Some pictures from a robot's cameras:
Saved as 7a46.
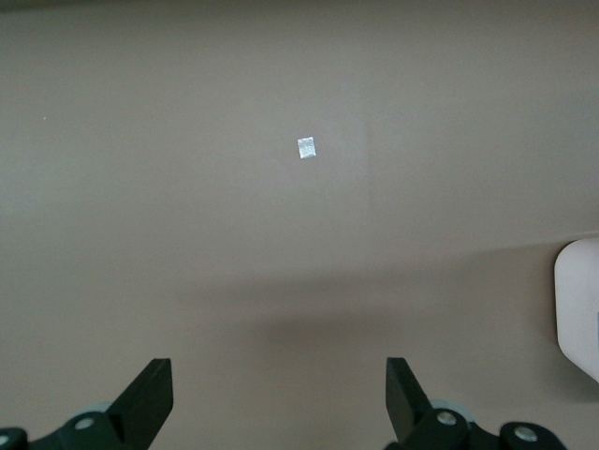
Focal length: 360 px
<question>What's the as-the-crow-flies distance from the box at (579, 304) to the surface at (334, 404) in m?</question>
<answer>0.385 m</answer>
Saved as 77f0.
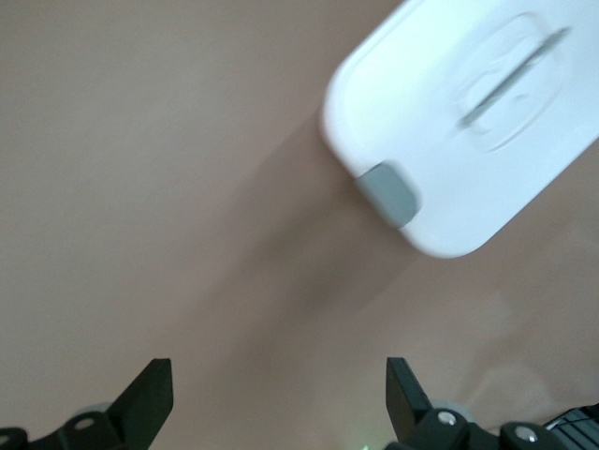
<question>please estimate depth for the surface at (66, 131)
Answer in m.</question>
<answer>0.405 m</answer>
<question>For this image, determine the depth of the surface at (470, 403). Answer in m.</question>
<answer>0.643 m</answer>
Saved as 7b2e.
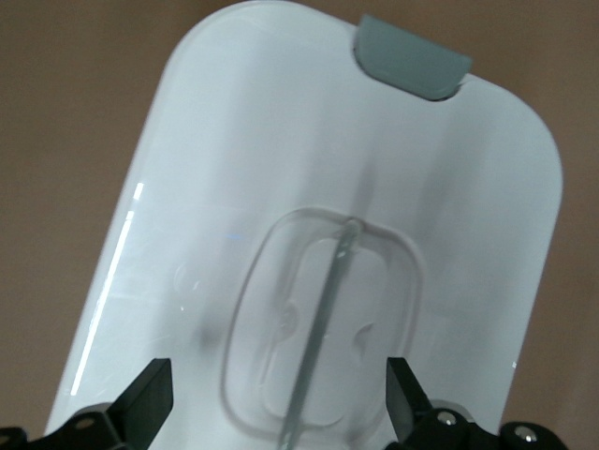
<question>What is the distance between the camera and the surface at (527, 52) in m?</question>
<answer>0.367 m</answer>
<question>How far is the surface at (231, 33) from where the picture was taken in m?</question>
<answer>0.198 m</answer>
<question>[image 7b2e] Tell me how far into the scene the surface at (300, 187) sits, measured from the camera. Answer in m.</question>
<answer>0.218 m</answer>
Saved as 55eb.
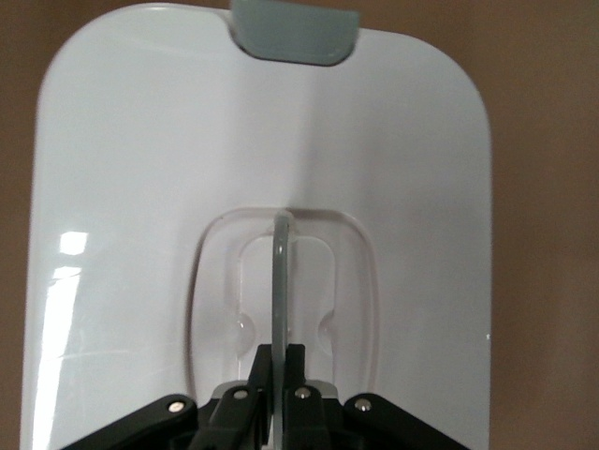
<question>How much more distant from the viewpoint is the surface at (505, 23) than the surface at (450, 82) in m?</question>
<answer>0.148 m</answer>
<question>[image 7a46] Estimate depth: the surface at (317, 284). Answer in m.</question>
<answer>0.568 m</answer>
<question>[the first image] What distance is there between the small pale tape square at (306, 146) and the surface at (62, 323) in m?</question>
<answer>0.491 m</answer>
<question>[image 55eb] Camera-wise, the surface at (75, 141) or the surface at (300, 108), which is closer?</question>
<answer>the surface at (75, 141)</answer>
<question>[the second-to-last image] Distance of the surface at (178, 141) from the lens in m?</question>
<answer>0.194 m</answer>
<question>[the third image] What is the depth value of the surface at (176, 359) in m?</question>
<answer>0.199 m</answer>
